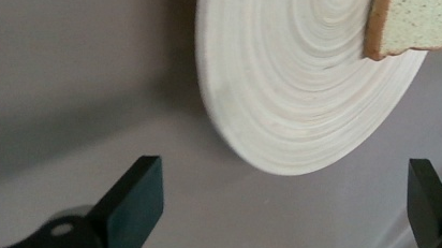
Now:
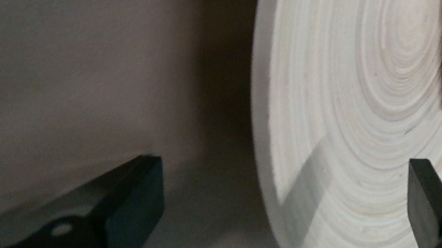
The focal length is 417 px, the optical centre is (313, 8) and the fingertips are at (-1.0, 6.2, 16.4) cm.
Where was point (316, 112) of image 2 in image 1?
[247, 28]
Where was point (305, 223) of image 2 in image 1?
[226, 97]
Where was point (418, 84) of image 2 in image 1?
[342, 34]
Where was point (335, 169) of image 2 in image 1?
[257, 73]
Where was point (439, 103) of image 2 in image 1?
[359, 54]
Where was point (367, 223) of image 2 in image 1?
[277, 121]
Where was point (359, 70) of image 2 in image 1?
[289, 9]
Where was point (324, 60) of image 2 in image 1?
out of view
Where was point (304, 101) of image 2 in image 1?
[237, 16]
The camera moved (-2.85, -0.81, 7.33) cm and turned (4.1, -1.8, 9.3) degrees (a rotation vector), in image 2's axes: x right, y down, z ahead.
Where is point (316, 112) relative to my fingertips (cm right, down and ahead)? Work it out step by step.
Same point in image 1: (247, 28)
Lens distortion: small
Without the rotation = (247, 28) rotated by (-4.1, 1.8, -9.3) degrees = (266, 67)
Shift in x = 266 − 316 = -50 px
Pixels from centre = 266 − 313 = -47 px
Depth = (focal length × move right − pixels from centre × move ahead) / shift = (417 × (-2.85) − (-47) × 7.33) / (-50) = (-1188.45 − (-344.51)) / (-50) = -843.94 / (-50) = 16.9 cm
Right of the camera = (x − centre x) × depth / focal length = (316 − 313) × 16.9 / 417 = 0.1 cm
Down from the camera = (y − centre y) × depth / focal length = (112 − 8) × 16.9 / 417 = 4.2 cm
From the fingertips = (right, down, depth) − fingertips = (0.1, 4.2, 16.9) − (-1.0, 6.2, 16.4) = (1.1, -2.0, 0.5) cm
Would closing now pinch that exact spot? no
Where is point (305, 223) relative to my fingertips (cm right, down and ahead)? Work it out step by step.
Same point in image 1: (226, 97)
Lens distortion: small
Without the rotation = (226, 97) rotated by (-4.1, 1.8, -9.3) degrees = (256, 140)
Shift in y = 140 − 223 = -83 px
Pixels from centre = 140 − 8 = 132 px
Depth = (focal length × move down − pixels from centre × move ahead) / shift = (417 × (-0.81) − 132 × 7.33) / (-83) = (-337.77 − 967.56) / (-83) = -1305.33 / (-83) = 15.7 cm
Right of the camera = (x − centre x) × depth / focal length = (305 − 313) × 15.7 / 417 = -0.3 cm
Down from the camera = (y − centre y) × depth / focal length = (223 − 8) × 15.7 / 417 = 8.1 cm
From the fingertips = (right, down, depth) − fingertips = (-0.3, 8.1, 15.7) − (-1.0, 6.2, 16.4) = (0.7, 1.9, -0.7) cm
Would closing now pinch that exact spot? no
